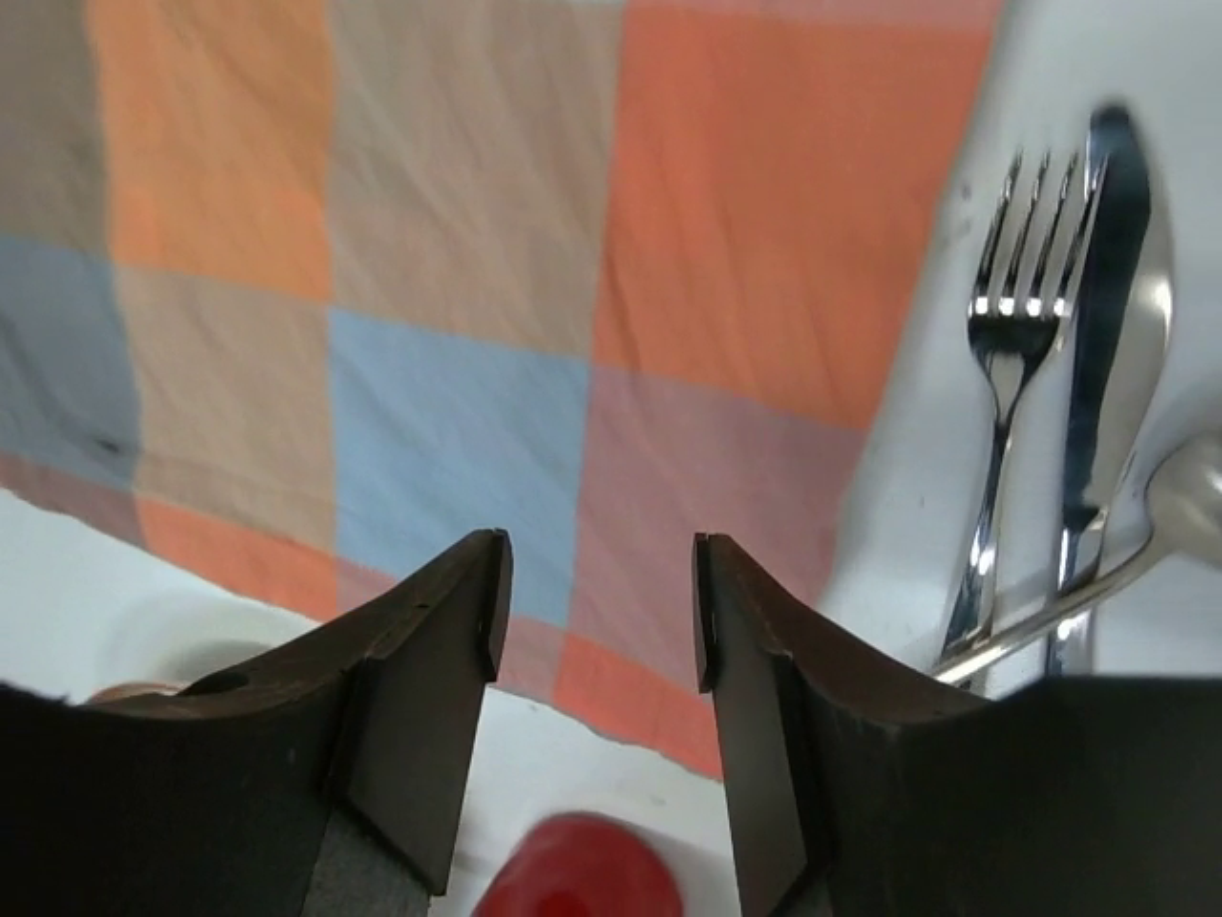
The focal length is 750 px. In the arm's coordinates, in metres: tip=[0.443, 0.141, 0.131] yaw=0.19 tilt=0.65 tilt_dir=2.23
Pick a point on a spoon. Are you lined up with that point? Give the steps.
Spoon: at (1194, 497)
Spot straight below the gripper: (716, 423)
Gap right in the picture ≈ 0.133 m
Gap up in the picture ≈ -0.007 m
Picture right, in the arm's axes = (cos(yaw), sin(yaw)) = (cos(0.19), sin(0.19)) = (0.982, 0.189)
Picture up, in the arm's axes = (-sin(yaw), cos(yaw)) = (-0.189, 0.982)
Move = gap right × picture right + gap up × picture up = 0.133 × (0.982, 0.189) + (-0.007) × (-0.189, 0.982) = (0.132, 0.018) m
Target = tip + move = (0.443, 0.141) + (0.132, 0.018) = (0.575, 0.159) m
Length of the move = √(0.132² + 0.018²) = 0.133 m
Lined up (within 0.02 m)? 0.133 ≥ 0.02, so no
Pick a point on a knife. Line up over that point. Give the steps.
Knife: at (1108, 325)
Spot straight below the gripper: (716, 423)
Gap right in the picture ≈ 0.108 m
Gap up in the picture ≈ 0.036 m
Picture right, in the arm's axes = (cos(yaw), sin(yaw)) = (cos(0.19), sin(0.19)) = (0.982, 0.189)
Picture up, in the arm's axes = (-sin(yaw), cos(yaw)) = (-0.189, 0.982)
Move = gap right × picture right + gap up × picture up = 0.108 × (0.982, 0.189) + 0.036 × (-0.189, 0.982) = (0.099, 0.056) m
Target = tip + move = (0.443, 0.141) + (0.099, 0.056) = (0.542, 0.197) m
Length of the move = √(0.099² + 0.056²) = 0.114 m
Lined up before moving (within 0.02 m)? 0.114 ≥ 0.02, so no
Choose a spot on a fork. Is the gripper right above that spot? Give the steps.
Fork: at (1012, 363)
Spot straight below the gripper: (716, 423)
Gap right in the picture ≈ 0.085 m
Gap up in the picture ≈ 0.024 m
Picture right, in the arm's axes = (cos(yaw), sin(yaw)) = (cos(0.19), sin(0.19)) = (0.982, 0.189)
Picture up, in the arm's axes = (-sin(yaw), cos(yaw)) = (-0.189, 0.982)
Move = gap right × picture right + gap up × picture up = 0.085 × (0.982, 0.189) + 0.024 × (-0.189, 0.982) = (0.079, 0.040) m
Target = tip + move = (0.443, 0.141) + (0.079, 0.040) = (0.522, 0.181) m
Length of the move = √(0.079² + 0.040²) = 0.089 m
Lined up (within 0.02 m)? 0.089 ≥ 0.02, so no
